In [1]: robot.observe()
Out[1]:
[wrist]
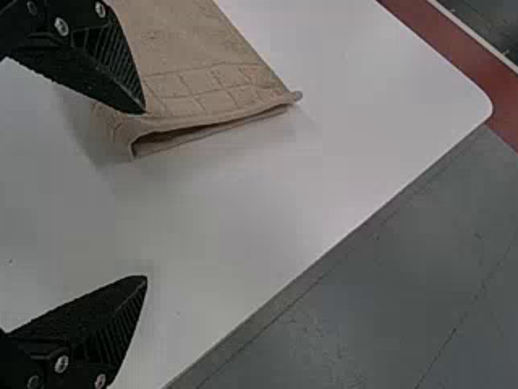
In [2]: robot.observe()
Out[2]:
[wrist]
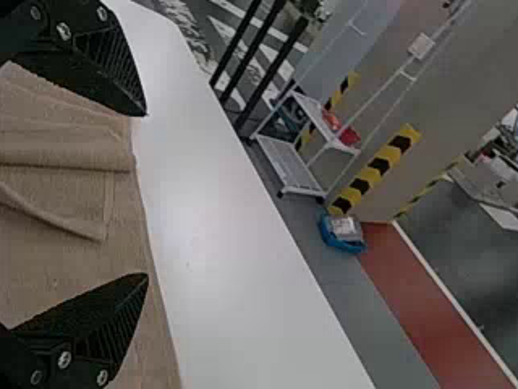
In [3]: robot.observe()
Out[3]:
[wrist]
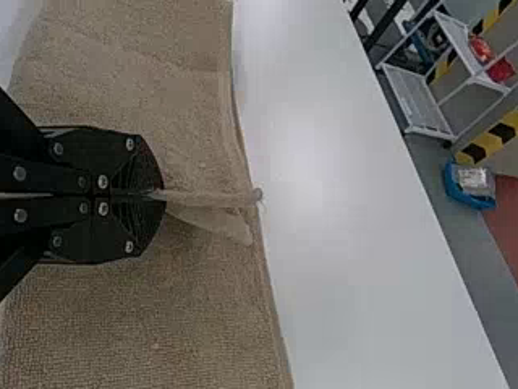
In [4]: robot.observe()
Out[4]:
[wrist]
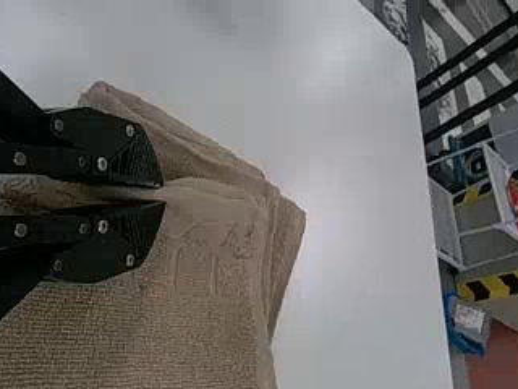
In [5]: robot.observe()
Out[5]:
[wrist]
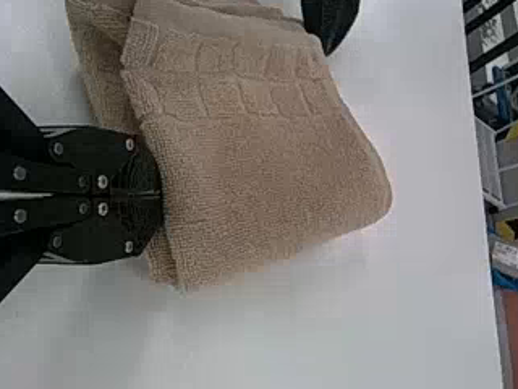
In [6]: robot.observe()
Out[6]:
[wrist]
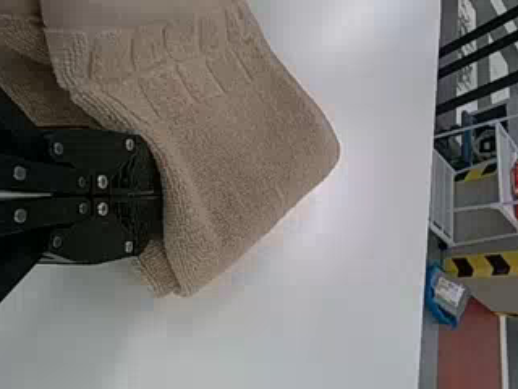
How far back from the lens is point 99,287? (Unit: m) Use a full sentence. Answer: The distance between the lens and point 99,287 is 0.205 metres.
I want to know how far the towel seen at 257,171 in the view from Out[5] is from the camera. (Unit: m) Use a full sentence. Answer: The distance between the camera and the towel seen at 257,171 in the view from Out[5] comes out to 0.226 metres.
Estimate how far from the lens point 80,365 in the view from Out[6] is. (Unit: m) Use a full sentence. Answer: Looking through the camera, point 80,365 in the view from Out[6] is about 0.192 metres away.
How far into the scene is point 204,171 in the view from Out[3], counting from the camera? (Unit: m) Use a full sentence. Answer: The camera is separated from point 204,171 in the view from Out[3] by 0.292 metres.
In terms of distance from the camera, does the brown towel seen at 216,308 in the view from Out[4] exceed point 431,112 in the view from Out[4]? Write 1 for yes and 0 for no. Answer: 0
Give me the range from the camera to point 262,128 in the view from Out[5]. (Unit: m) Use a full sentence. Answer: The range from the camera to point 262,128 in the view from Out[5] is 0.240 metres.
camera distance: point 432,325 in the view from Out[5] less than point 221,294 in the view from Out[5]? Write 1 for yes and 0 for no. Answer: 0
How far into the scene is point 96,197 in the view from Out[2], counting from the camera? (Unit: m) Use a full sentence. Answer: The distance between the lens and point 96,197 in the view from Out[2] is 0.387 metres.
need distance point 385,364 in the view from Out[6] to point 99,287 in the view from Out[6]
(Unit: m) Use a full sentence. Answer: Point 385,364 in the view from Out[6] and point 99,287 in the view from Out[6] are 0.276 metres apart.
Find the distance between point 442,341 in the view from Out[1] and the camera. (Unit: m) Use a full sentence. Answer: The distance from the camera to point 442,341 in the view from Out[1] is 1.133 metres.
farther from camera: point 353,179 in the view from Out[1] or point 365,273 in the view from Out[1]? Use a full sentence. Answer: Comparing point 353,179 in the view from Out[1] with point 365,273 in the view from Out[1], the object at greater depth is point 365,273 in the view from Out[1].
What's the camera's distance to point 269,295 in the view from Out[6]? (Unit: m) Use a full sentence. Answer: The distance between the camera and point 269,295 in the view from Out[6] comes out to 0.273 metres.
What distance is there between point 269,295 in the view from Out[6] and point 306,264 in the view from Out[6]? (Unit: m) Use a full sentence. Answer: Point 306,264 in the view from Out[6] lies at a distance from point 269,295 in the view from Out[6] of about 0.049 metres.
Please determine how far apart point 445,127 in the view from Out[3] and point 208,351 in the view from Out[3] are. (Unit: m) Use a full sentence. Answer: A straight line from point 445,127 in the view from Out[3] to point 208,351 in the view from Out[3] would be 2.285 metres long.
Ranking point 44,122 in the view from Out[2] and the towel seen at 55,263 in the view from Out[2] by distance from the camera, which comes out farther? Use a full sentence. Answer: Depth comparison of point 44,122 in the view from Out[2] and the towel seen at 55,263 in the view from Out[2]: the farther is point 44,122 in the view from Out[2].
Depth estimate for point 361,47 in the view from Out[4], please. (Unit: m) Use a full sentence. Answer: The picture puts point 361,47 in the view from Out[4] at a depth of 0.615 metres.
